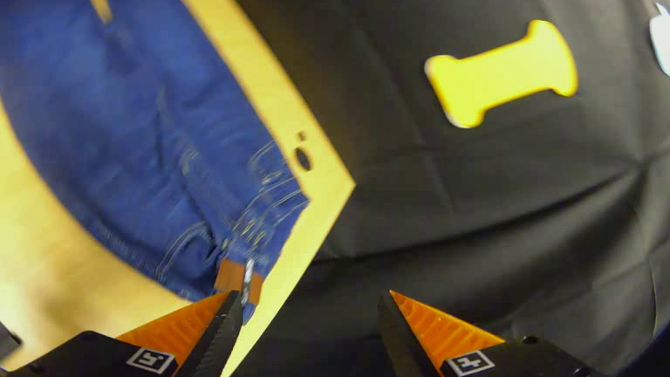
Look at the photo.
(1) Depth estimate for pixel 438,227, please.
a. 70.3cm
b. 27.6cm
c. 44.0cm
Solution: a
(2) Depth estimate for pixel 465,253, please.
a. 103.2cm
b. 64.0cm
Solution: b
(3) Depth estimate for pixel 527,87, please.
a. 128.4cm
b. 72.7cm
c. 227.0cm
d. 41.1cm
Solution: d
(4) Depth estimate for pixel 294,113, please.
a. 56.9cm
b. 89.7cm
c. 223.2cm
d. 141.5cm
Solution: a
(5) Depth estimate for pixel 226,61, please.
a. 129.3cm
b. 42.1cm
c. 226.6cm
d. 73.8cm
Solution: b
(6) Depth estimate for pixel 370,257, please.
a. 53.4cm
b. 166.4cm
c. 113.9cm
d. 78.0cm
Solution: d
